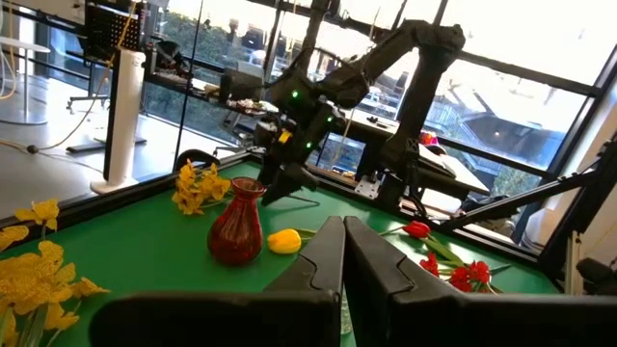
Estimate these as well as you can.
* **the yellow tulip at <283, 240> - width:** 3.2 cm
